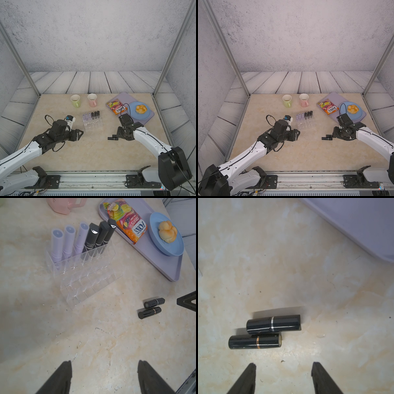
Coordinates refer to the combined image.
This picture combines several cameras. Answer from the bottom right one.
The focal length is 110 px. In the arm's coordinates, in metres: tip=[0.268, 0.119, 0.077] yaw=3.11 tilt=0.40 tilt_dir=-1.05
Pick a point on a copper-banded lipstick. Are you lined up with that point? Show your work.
Copper-banded lipstick: pixel (254, 342)
Spot straight below the gripper: (294, 334)
Error right in the image ≈ -0.053 m
Error up in the image ≈ -0.009 m
Image right, in the arm's axes = (cos(yaw), sin(yaw)) = (cos(3.11), sin(3.11)) = (-1.000, 0.032)
Image up, in the arm's axes = (-sin(yaw), cos(yaw)) = (-0.032, -1.000)
Move = error right × image right + error up × image up = -0.053 × (-1.000, 0.032) + (-0.009) × (-0.032, -1.000) = (0.053, 0.007) m
New position = tip + move = (0.268, 0.119) + (0.053, 0.007) = (0.321, 0.126) m
Length of the move = √(0.053² + 0.007²) = 0.053 m
Lined up (within 0.02 m)? 0.053 ≥ 0.02, so no
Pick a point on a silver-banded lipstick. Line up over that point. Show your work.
Silver-banded lipstick: pixel (273, 324)
Spot straight below the gripper: (294, 334)
Error right in the image ≈ -0.025 m
Error up in the image ≈ 0.017 m
Image right, in the arm's axes = (cos(yaw), sin(yaw)) = (cos(3.11), sin(3.11)) = (-1.000, 0.032)
Image up, in the arm's axes = (-sin(yaw), cos(yaw)) = (-0.032, -1.000)
Move = error right × image right + error up × image up = -0.025 × (-1.000, 0.032) + 0.017 × (-0.032, -1.000) = (0.024, -0.018) m
New position = tip + move = (0.268, 0.119) + (0.024, -0.018) = (0.292, 0.101) m
Length of the move = √(0.024² + (-0.018)²) = 0.030 m
Lined up before moving (within 0.02 m)? 0.030 ≥ 0.02, so no
